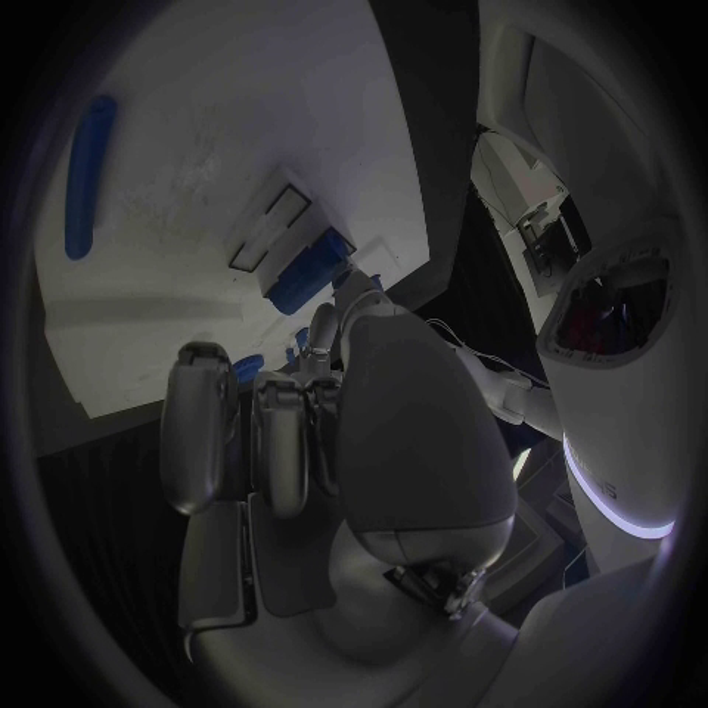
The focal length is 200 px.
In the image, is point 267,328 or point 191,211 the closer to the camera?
point 191,211

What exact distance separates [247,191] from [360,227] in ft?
0.33

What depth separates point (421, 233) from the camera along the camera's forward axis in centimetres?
21.3

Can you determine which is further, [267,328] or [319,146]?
[267,328]

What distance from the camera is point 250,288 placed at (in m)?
0.15

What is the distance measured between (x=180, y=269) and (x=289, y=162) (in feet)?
0.27

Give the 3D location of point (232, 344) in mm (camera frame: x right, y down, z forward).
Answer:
(-142, -9, 218)

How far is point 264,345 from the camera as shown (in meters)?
0.28

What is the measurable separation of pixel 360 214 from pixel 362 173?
0.04m

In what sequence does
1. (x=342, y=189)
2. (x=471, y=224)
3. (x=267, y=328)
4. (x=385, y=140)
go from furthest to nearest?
(x=471, y=224), (x=267, y=328), (x=342, y=189), (x=385, y=140)

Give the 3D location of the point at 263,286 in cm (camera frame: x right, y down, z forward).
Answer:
(-6.2, -3.9, 13.4)

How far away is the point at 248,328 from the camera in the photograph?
0.21 meters

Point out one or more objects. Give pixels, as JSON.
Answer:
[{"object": "board", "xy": [223, 133]}]

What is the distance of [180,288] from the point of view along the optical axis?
0.10 metres

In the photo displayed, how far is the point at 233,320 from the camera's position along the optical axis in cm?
16.3

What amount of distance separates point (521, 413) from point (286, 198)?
2.103 feet

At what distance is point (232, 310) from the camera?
15.8 centimetres

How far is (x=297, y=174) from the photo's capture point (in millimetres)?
89
